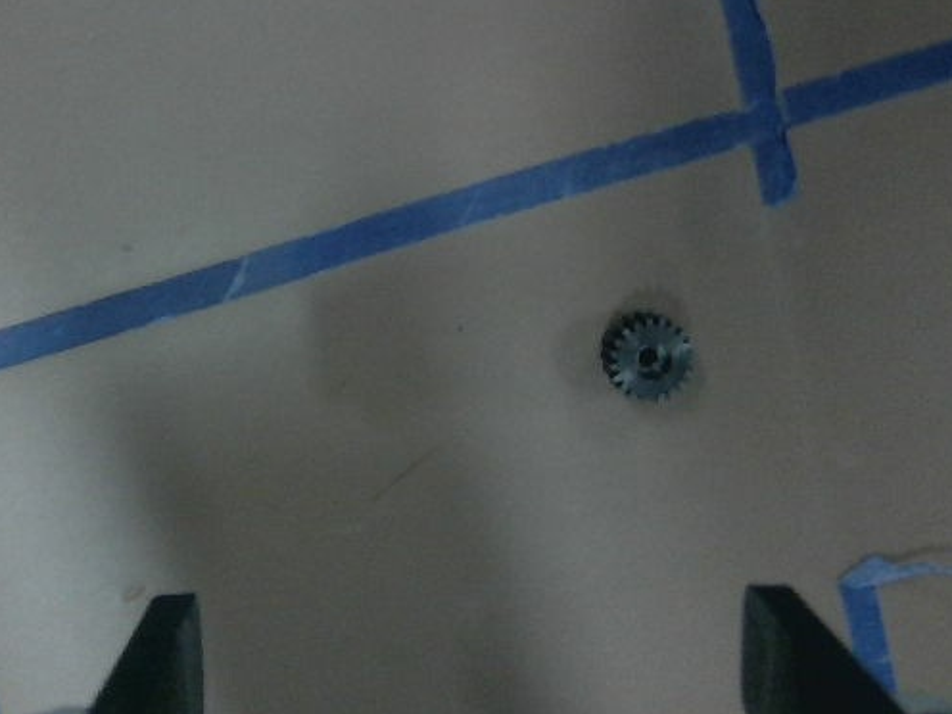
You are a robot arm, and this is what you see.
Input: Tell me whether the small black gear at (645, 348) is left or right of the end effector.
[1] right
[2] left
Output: [1]
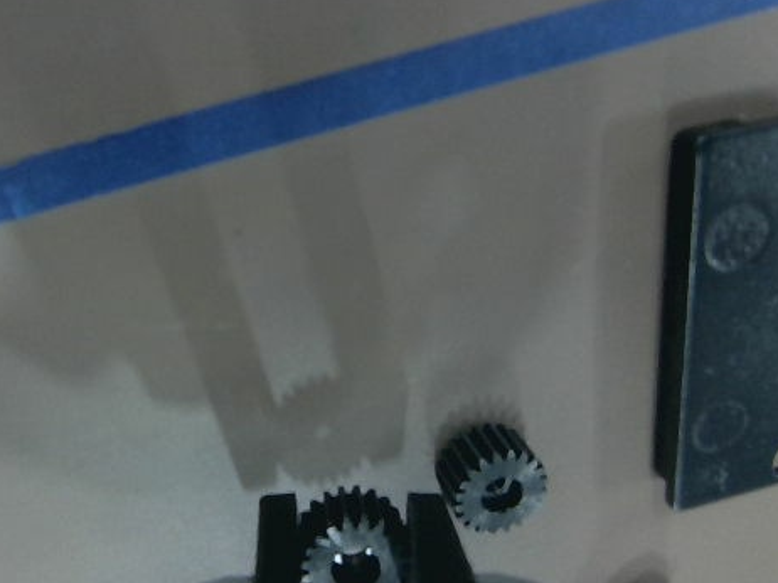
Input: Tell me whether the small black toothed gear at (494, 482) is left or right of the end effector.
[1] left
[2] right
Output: [2]
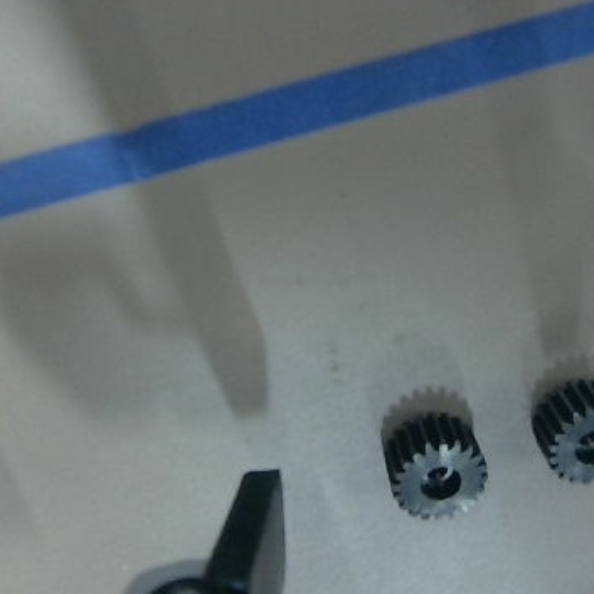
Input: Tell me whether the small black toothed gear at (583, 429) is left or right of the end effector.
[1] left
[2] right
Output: [2]
